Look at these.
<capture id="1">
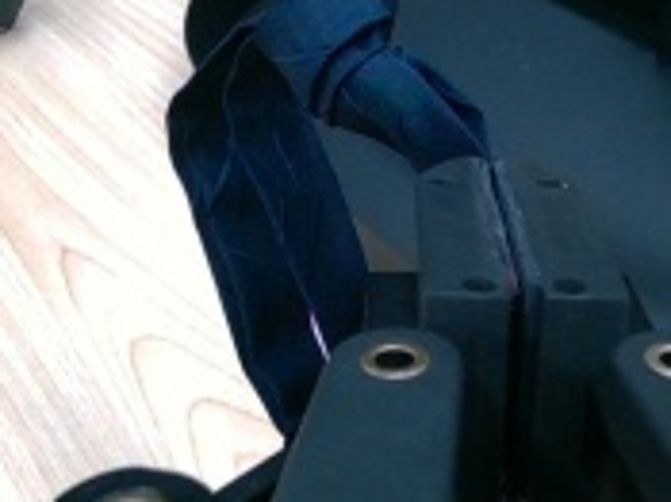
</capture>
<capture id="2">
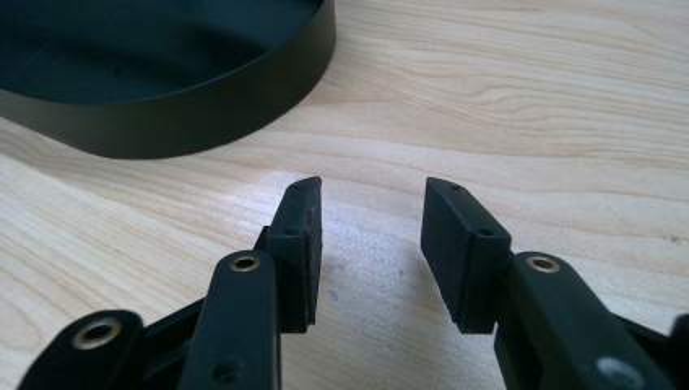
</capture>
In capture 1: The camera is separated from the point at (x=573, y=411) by 0.082m.
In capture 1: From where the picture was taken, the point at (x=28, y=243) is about 0.277m away.
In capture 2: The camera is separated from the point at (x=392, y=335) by 0.102m.
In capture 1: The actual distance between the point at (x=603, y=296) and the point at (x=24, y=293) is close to 0.221m.
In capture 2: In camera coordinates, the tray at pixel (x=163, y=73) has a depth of 0.166m.
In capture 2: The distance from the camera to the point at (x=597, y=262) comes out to 0.112m.
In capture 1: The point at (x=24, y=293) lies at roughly 0.264m from the camera.
